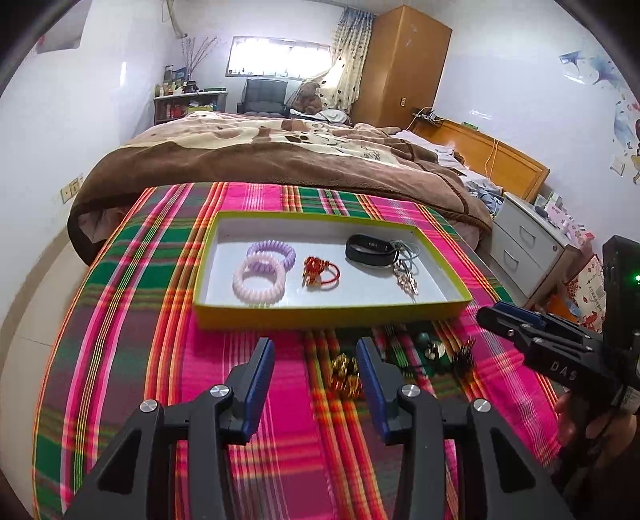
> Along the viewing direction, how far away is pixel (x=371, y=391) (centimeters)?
8.6 cm
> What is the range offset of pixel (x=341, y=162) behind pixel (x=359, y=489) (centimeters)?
73.9 cm
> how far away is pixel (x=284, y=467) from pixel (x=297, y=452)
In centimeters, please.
1.5 cm
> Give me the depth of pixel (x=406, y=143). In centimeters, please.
128.0 cm
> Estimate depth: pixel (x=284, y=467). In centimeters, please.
12.5 cm
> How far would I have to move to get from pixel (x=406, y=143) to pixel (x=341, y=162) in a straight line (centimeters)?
74.2 cm
